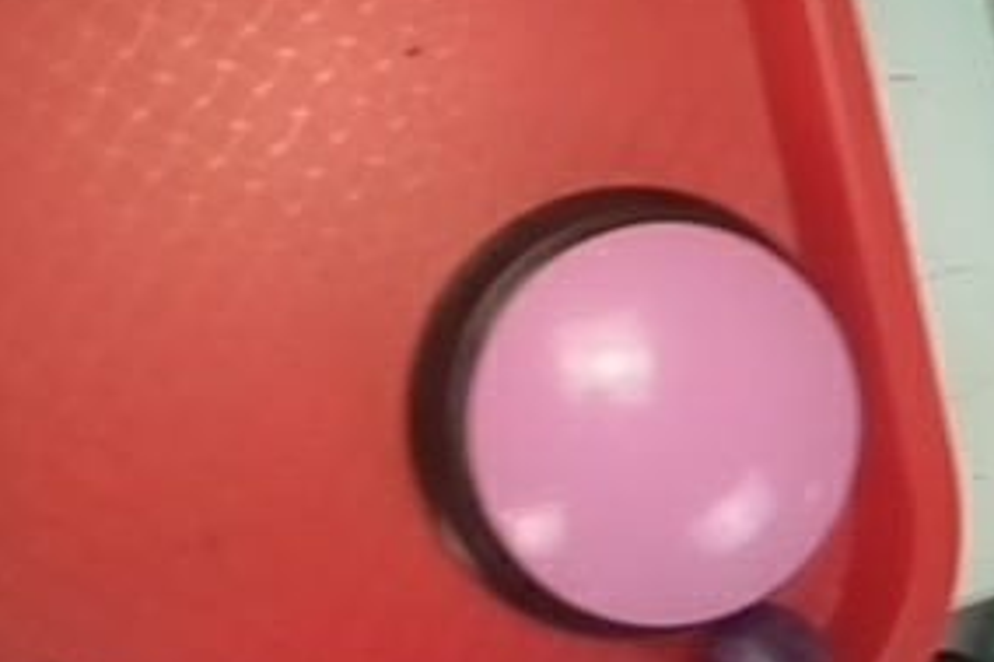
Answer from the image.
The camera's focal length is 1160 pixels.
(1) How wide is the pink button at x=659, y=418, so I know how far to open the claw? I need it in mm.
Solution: 71 millimeters.
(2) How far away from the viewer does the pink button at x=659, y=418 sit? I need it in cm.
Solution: 20.0 centimeters.
